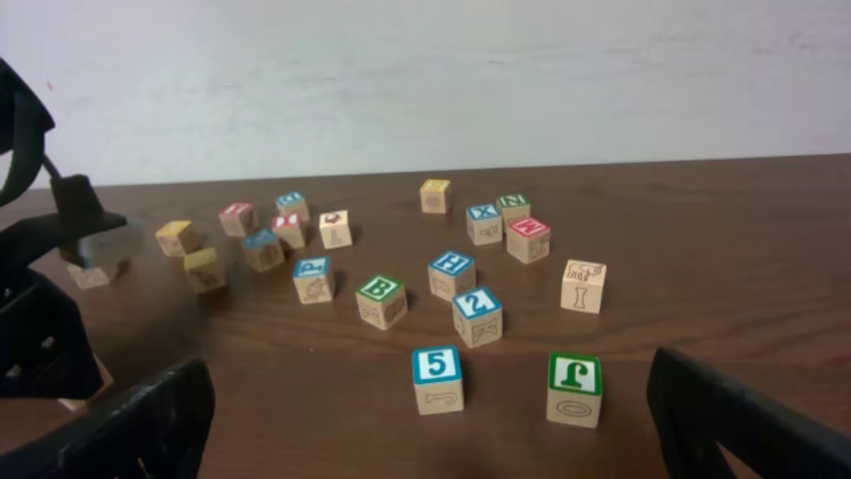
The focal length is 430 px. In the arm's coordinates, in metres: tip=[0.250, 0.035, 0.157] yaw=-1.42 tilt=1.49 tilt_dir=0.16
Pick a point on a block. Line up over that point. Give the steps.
Block: pixel (575, 387)
Where the gripper would land: below the picture
Offset right in the picture ≈ 0.074 m
Offset up in the picture ≈ 0.111 m
Picture right, in the arm's axes = (cos(yaw), sin(yaw)) = (cos(-1.42), sin(-1.42)) = (0.150, -0.989)
Picture up, in the arm's axes = (-sin(yaw), cos(yaw)) = (0.989, 0.150)
Move = offset right × picture right + offset up × picture up = 0.074 × (0.150, -0.989) + 0.111 × (0.989, 0.150) = (0.121, -0.057) m
New position = tip + move = (0.250, 0.035) + (0.121, -0.057) = (0.371, -0.022) m
Length of the move = √(0.121² + (-0.057)²) = 0.134 m
Already lined up (within 0.02 m)? 0.134 ≥ 0.02, so no
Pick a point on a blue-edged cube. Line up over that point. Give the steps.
Blue-edged cube: pixel (454, 266)
Where the gripper would land: below the picture
Offset right in the picture ≈ 0.011 m
Offset up in the picture ≈ 0.239 m
Picture right, in the arm's axes = (cos(yaw), sin(yaw)) = (cos(-1.42), sin(-1.42)) = (0.150, -0.989)
Picture up, in the arm's axes = (-sin(yaw), cos(yaw)) = (0.989, 0.150)
Move = offset right × picture right + offset up × picture up = 0.011 × (0.150, -0.989) + 0.239 × (0.989, 0.150) = (0.238, 0.025) m
New position = tip + move = (0.250, 0.035) + (0.238, 0.025) = (0.488, 0.060) m
Length of the move = √(0.238² + 0.025²) = 0.239 m
Already lined up (within 0.02 m)? 0.239 ≥ 0.02, so no
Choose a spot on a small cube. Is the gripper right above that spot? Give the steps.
Small cube: pixel (583, 280)
Where the gripper would land: below the picture
Offset right in the picture ≈ 0.108 m
Offset up in the picture ≈ 0.208 m
Picture right, in the arm's axes = (cos(yaw), sin(yaw)) = (cos(-1.42), sin(-1.42)) = (0.150, -0.989)
Picture up, in the arm's axes = (-sin(yaw), cos(yaw)) = (0.989, 0.150)
Move = offset right × picture right + offset up × picture up = 0.108 × (0.150, -0.989) + 0.208 × (0.989, 0.150) = (0.222, -0.076) m
New position = tip + move = (0.250, 0.035) + (0.222, -0.076) = (0.472, -0.041) m
Length of the move = √(0.222² + (-0.076)²) = 0.235 m
Lined up (within 0.02 m)? 0.235 ≥ 0.02, so no
